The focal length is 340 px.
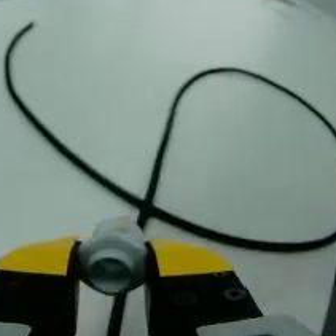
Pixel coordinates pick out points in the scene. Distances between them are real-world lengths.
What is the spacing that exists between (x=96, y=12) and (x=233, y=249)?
46.0 cm

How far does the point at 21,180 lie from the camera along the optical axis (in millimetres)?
221

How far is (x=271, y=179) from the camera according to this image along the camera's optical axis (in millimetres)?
316

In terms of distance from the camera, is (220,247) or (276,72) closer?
(220,247)

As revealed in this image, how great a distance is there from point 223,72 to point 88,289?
38.6cm

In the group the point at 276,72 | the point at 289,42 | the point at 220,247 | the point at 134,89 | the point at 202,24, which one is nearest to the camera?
the point at 220,247

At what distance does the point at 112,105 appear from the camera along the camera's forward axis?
12.84 inches

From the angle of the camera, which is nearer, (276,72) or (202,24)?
(276,72)

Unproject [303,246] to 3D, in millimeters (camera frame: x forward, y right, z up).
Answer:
(255, 110, -67)

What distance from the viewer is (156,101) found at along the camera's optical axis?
1.177 ft

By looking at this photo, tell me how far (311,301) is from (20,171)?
0.768ft

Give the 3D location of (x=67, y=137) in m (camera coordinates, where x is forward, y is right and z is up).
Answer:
(0.270, -0.083, 0.024)

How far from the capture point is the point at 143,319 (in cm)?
18.0

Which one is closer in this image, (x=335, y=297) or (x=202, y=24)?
(x=335, y=297)

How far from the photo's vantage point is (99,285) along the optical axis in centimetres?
10.4

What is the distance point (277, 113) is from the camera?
0.43 meters

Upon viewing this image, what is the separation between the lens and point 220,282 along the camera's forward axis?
0.09m

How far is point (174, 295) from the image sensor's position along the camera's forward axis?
3.20 inches

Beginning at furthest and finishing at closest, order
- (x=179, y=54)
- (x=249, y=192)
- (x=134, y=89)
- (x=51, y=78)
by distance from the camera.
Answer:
(x=179, y=54) > (x=134, y=89) > (x=51, y=78) > (x=249, y=192)

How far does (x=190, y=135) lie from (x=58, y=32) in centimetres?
24.6

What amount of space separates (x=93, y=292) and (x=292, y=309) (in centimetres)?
13.5

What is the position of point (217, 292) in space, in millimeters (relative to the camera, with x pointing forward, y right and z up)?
(83, 14, -33)

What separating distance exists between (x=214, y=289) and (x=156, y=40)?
0.47 meters
